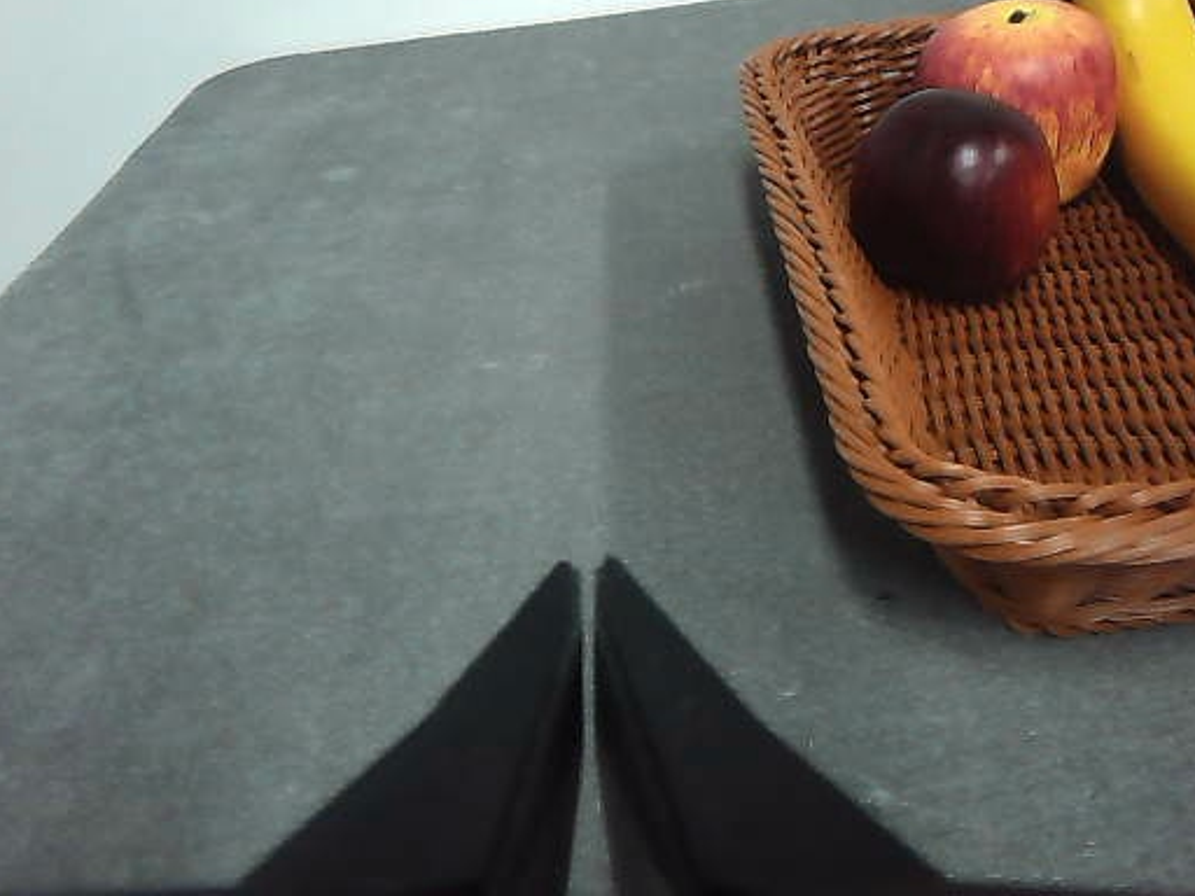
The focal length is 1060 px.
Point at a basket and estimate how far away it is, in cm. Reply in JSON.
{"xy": [1093, 439], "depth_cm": 28.9}
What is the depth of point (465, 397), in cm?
36.4
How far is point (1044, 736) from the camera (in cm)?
23.0
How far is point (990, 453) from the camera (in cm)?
29.0
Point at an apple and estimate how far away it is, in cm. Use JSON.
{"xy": [1035, 54], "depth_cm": 35.4}
